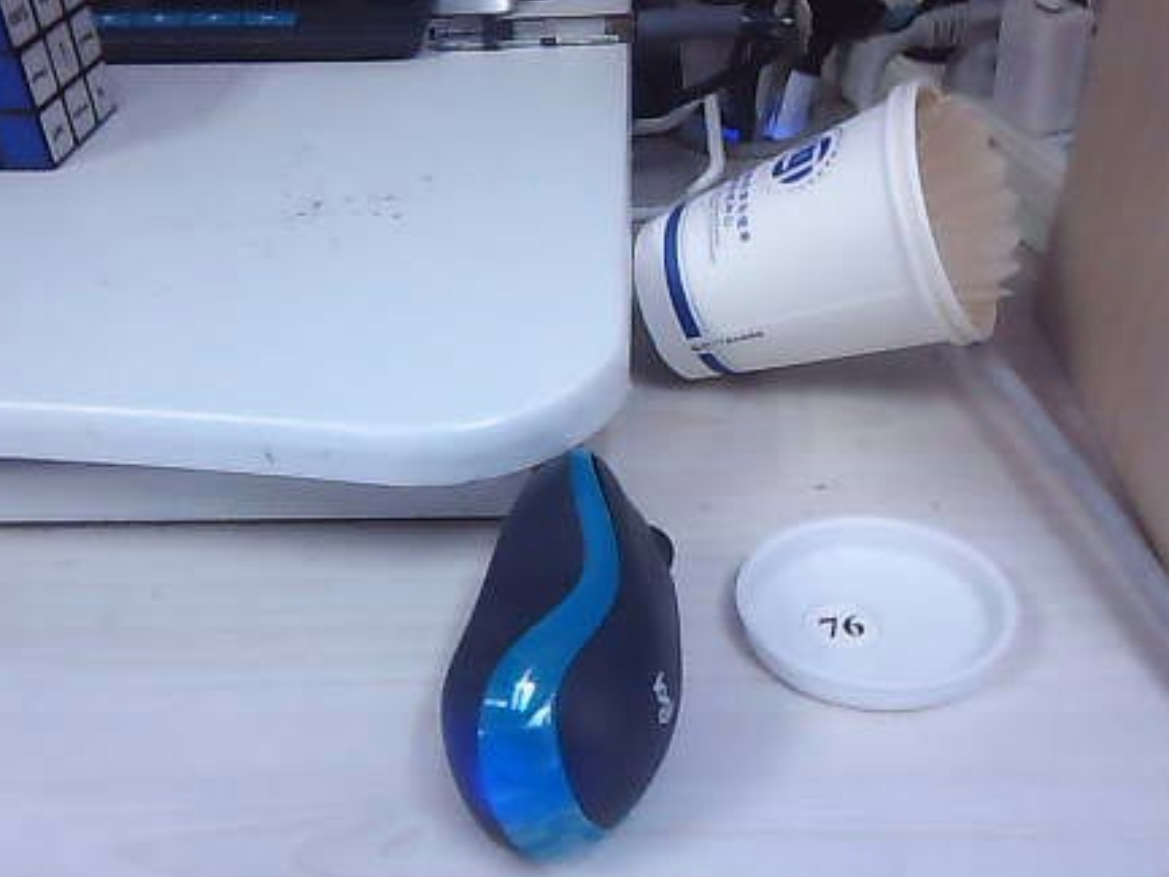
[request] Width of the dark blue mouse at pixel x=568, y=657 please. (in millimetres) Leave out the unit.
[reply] 48
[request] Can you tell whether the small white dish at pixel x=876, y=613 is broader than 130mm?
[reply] No.
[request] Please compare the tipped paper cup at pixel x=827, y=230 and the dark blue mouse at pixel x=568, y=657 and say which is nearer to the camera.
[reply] dark blue mouse
